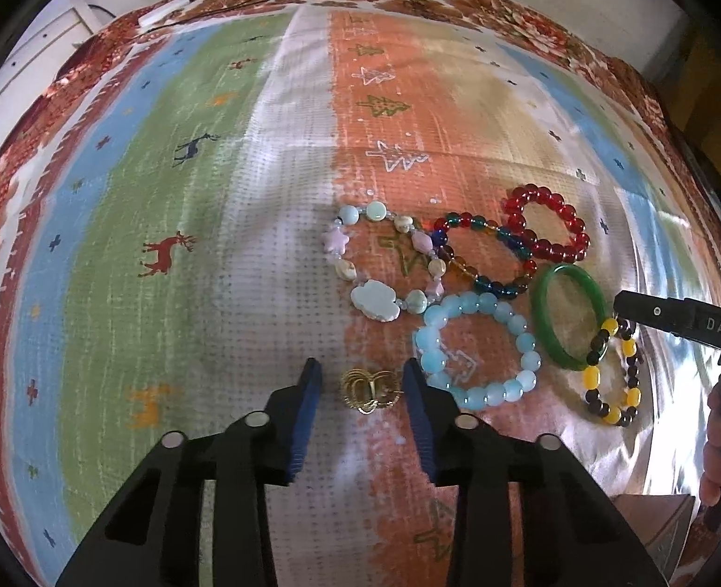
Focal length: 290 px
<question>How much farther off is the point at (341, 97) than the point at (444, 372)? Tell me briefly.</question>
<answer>About 72mm further away.</answer>
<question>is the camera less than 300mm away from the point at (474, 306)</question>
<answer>yes</answer>
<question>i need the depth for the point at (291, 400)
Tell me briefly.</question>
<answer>Estimated at 88mm.</answer>
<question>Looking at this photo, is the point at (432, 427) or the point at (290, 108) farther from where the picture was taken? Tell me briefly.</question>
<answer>It would be the point at (290, 108).</answer>
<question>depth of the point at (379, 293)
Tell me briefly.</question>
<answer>Roughly 132mm.</answer>
